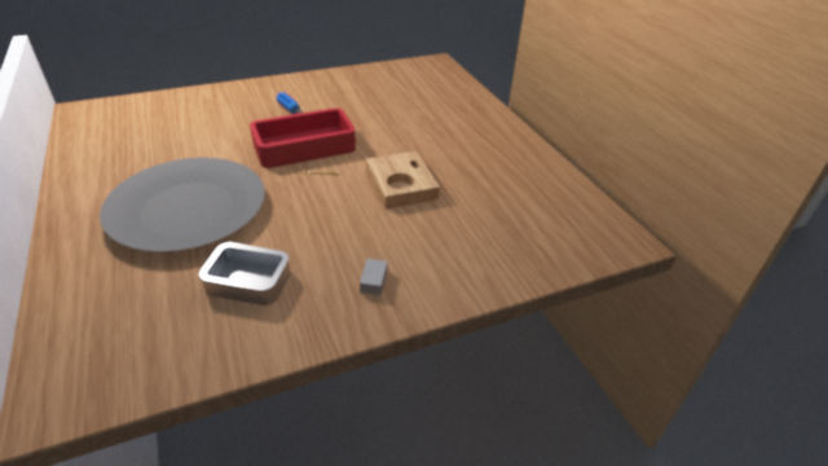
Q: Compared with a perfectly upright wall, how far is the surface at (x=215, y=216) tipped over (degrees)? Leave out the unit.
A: 88
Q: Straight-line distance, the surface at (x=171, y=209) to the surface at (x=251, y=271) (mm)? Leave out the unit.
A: 191
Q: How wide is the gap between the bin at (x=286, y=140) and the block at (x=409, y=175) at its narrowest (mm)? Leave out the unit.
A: 63
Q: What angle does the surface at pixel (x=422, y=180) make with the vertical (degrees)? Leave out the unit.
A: 90
